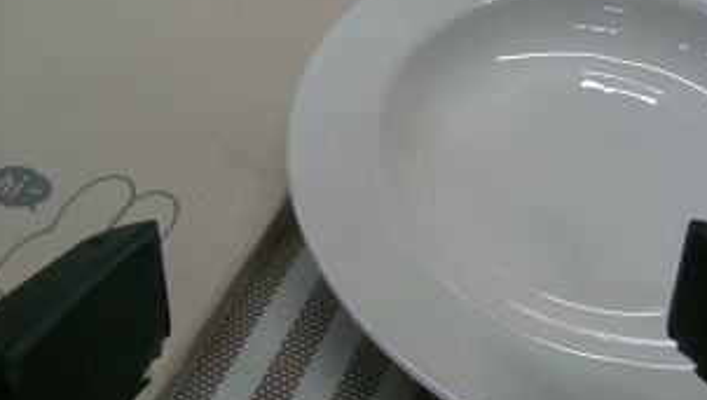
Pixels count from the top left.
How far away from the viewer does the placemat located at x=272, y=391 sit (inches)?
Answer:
6.0 in
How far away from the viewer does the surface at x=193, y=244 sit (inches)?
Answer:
7.3 in
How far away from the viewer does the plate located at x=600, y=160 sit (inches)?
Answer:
7.1 in
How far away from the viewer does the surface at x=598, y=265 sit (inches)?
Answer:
6.3 in
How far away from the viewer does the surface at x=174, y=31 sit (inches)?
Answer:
10.1 in
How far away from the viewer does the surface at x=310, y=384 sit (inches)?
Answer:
6.0 in
